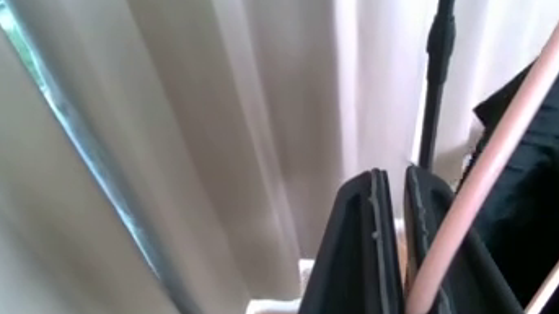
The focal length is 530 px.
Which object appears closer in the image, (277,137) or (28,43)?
(28,43)

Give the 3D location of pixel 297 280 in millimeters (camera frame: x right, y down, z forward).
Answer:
(45, 303, 1286)

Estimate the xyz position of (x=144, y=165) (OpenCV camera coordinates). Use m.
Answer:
(-0.187, 0.013, 0.783)

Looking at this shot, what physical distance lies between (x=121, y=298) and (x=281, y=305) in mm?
470

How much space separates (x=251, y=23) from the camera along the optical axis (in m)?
0.836

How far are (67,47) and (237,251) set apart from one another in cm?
61.1

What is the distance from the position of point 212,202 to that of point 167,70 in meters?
0.305

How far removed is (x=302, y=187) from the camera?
1.154 metres

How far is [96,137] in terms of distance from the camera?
28.43 inches

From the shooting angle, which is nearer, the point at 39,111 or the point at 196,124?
the point at 39,111

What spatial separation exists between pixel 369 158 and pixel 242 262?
380mm

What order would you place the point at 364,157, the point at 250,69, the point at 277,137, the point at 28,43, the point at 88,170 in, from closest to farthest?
the point at 28,43 → the point at 88,170 → the point at 250,69 → the point at 277,137 → the point at 364,157

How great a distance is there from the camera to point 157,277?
0.960m

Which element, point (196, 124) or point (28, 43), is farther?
point (196, 124)

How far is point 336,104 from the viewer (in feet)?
3.171

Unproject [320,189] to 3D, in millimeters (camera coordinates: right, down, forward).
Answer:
(90, 71, 1151)

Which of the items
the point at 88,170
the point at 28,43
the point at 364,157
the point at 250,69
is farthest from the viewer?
the point at 364,157

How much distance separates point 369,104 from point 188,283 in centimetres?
51.7

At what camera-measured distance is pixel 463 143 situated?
136.1cm

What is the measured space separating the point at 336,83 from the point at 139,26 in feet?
1.126

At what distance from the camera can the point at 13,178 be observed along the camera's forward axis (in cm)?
73.0

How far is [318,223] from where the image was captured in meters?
1.229

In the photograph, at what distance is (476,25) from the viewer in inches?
42.49
